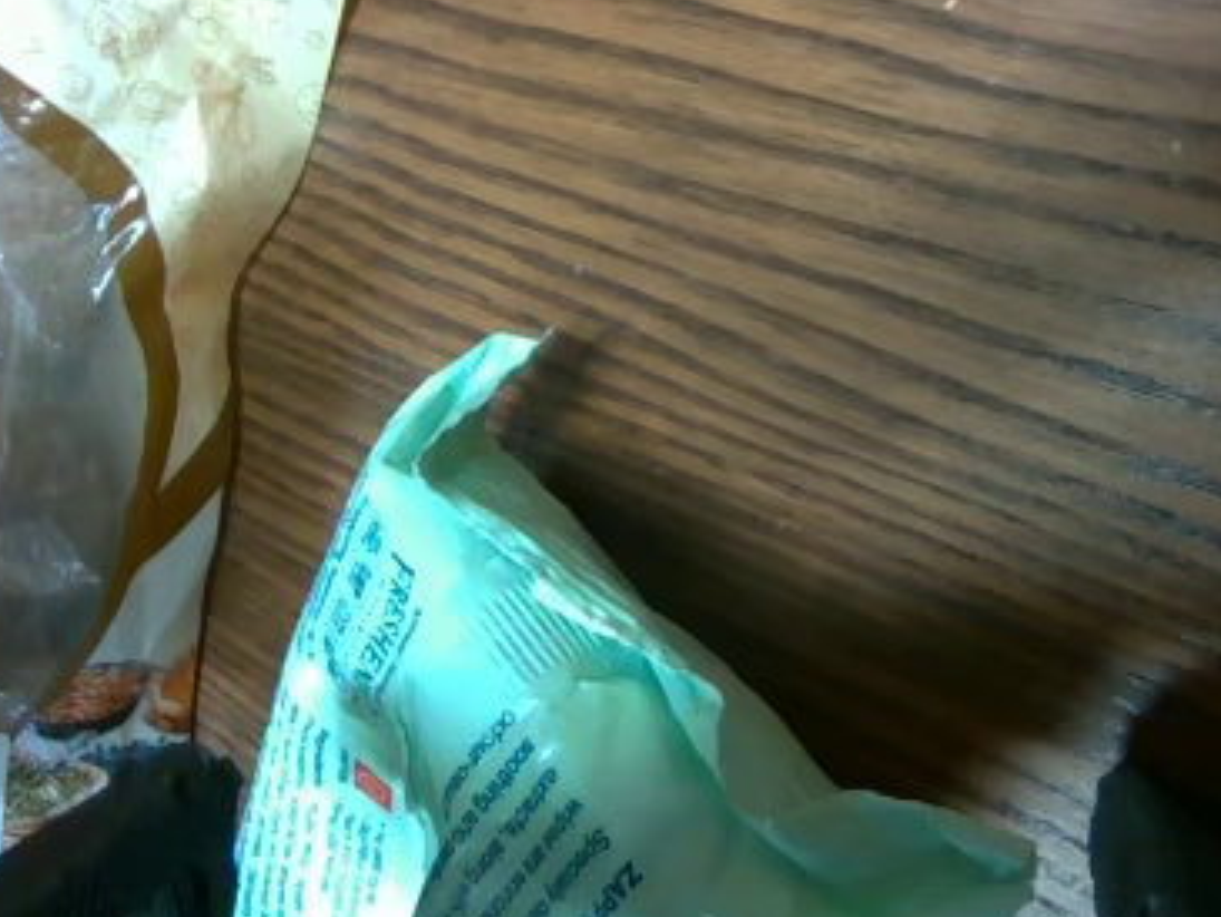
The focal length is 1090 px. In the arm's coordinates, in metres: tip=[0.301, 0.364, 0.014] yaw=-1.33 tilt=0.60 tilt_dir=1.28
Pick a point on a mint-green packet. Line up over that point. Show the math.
Mint-green packet: at (553, 835)
Spot straight below the gripper: (688, 808)
Error right in the picture ≈ -0.006 m
Error up in the picture ≈ 0.001 m
Picture right, in the arm's axes = (cos(yaw), sin(yaw)) = (cos(-1.33), sin(-1.33)) = (0.238, -0.971)
Picture up, in the arm's axes = (-sin(yaw), cos(yaw)) = (0.971, 0.238)
Move = error right × picture right + error up × picture up = -0.006 × (0.238, -0.971) + 0.001 × (0.971, 0.238) = (0.000, 0.006) m
Target = tip + move = (0.301, 0.364) + (0.000, 0.006) = (0.301, 0.370) m
Distance to move = √(0.000² + 0.006²) = 0.006 m
Lined up to begin with (within 0.02 m)? 0.006 < 0.02, so yes
